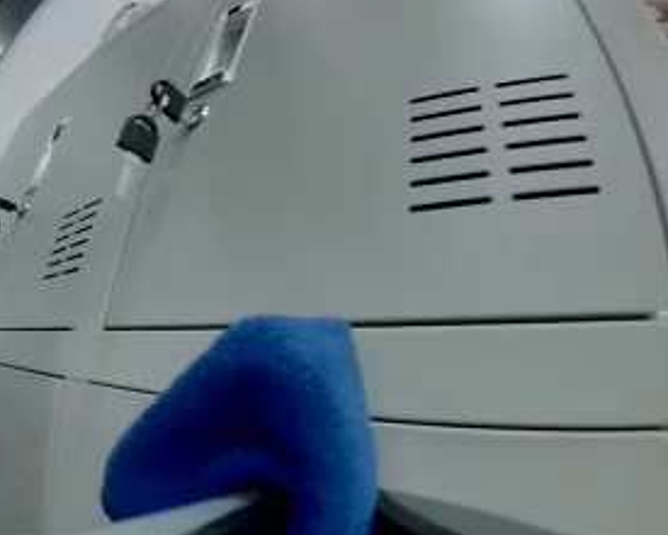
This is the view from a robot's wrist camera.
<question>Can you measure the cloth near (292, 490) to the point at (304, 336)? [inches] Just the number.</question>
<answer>1.7</answer>
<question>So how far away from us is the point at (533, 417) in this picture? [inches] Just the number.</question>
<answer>3.6</answer>
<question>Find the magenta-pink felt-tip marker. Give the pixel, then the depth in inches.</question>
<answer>not found</answer>
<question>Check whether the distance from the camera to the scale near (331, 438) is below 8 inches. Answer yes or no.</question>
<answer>scale not found</answer>
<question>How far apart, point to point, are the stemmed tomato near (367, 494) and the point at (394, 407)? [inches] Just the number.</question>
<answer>stemmed tomato not found</answer>
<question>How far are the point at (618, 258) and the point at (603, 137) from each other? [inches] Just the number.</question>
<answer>1.9</answer>
